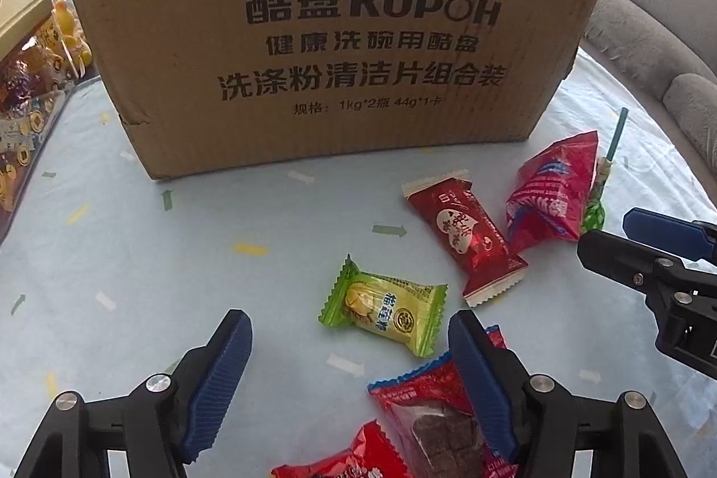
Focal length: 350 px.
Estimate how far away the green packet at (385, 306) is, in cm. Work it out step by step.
Actual size ≈ 4.3 cm
Edge pixels: (331, 290), (440, 323)
Apparent size = √((440 − 331)² + (323 − 290)²) = 114 px
Distance from the camera = focal length × actual size / apparent size = 350 × 4.3 / 114 = 13.2 cm
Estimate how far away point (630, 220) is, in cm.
14.7
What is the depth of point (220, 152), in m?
0.161
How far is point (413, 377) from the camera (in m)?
0.116
